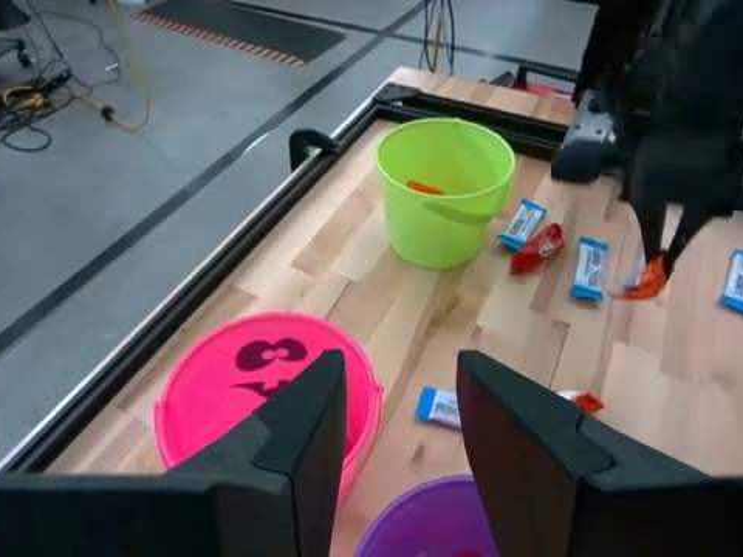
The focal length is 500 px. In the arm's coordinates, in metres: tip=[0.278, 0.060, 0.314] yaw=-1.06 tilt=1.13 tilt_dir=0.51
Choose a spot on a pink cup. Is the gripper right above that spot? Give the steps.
Pink cup: pixel (263, 379)
Spot straight below the gripper: below the picture
Error right in the picture ≈ -0.090 m
Error up in the picture ≈ 0.180 m
Picture right, in the arm's axes = (cos(yaw), sin(yaw)) = (cos(-1.06), sin(-1.06)) = (0.489, -0.872)
Picture up, in the arm's axes = (-sin(yaw), cos(yaw)) = (0.872, 0.489)
Move = error right × picture right + error up × picture up = -0.090 × (0.489, -0.872) + 0.180 × (0.872, 0.489) = (0.113, 0.166) m
Goal = tip + move = (0.278, 0.060) + (0.113, 0.166) = (0.391, 0.226) m
Distance to move = √(0.113² + 0.166²) = 0.201 m
Lined up (within 0.02 m)? 0.201 ≥ 0.02, so no
